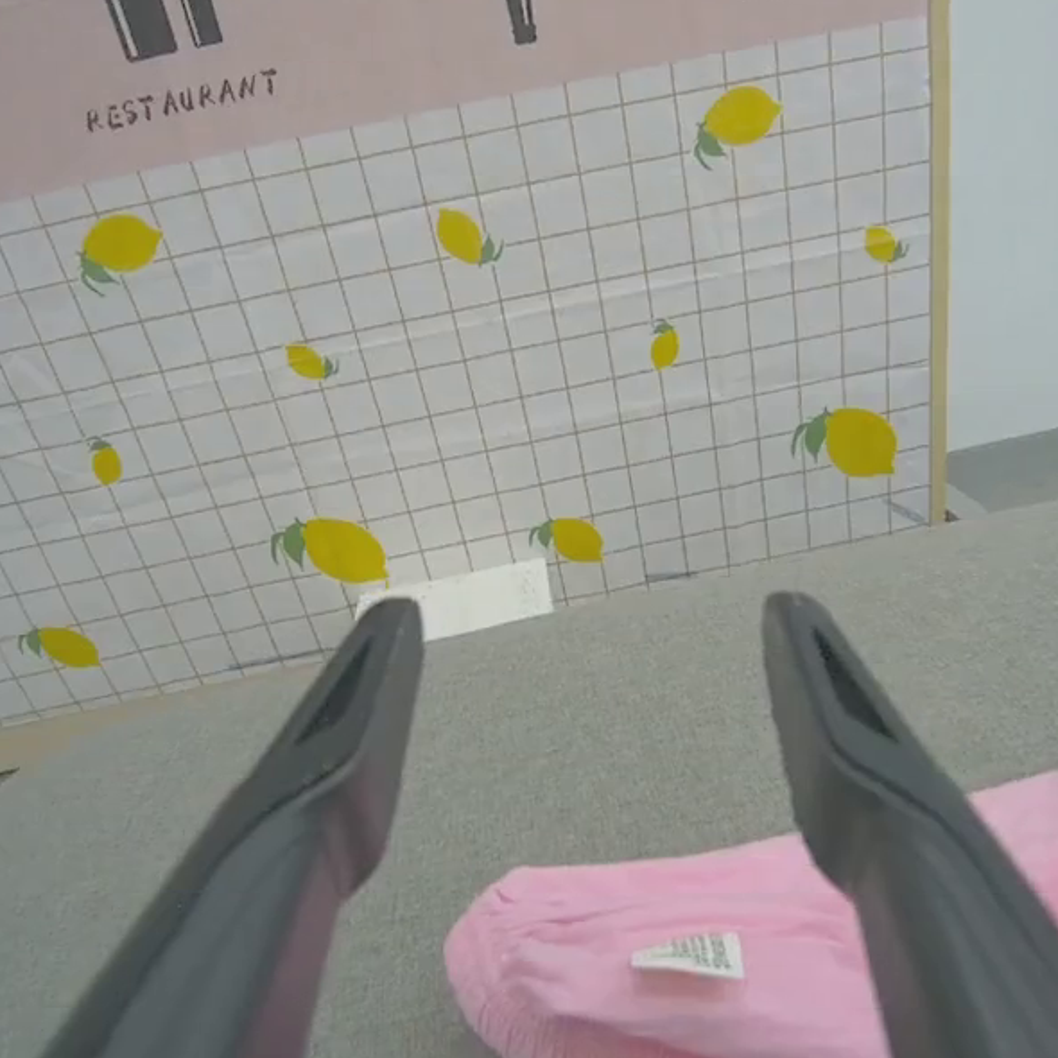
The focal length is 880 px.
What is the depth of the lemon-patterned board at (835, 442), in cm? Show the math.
Physical size ≈ 12.1 cm
Edges: (791, 442), (895, 442)
Apparent size = 895 − 791 = 104 px
Depth = focal length × physical size ÷ apparent size = 880 × 12.1 ÷ 104 = 102.4 cm
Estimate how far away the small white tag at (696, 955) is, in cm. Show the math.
Physical size ≈ 2.7 cm
Edges: (632, 955), (741, 955)
Apparent size = 741 − 632 = 109 px
Depth = focal length × physical size ÷ apparent size = 880 × 2.7 ÷ 109 = 21.8 cm
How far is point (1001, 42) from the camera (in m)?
0.98
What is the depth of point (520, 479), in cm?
96.8
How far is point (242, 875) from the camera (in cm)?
7.1
